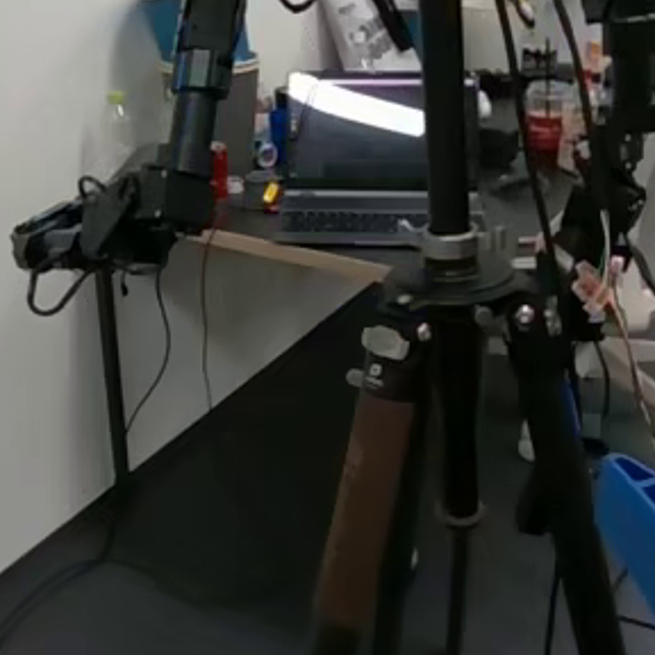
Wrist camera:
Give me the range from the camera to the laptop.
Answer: Depth: 1677 mm.
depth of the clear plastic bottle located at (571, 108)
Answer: Depth: 1756 mm.
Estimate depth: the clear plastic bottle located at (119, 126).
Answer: Approximately 1768 mm.
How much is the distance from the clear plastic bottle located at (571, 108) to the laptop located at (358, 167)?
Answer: Around 456 mm, point to point.
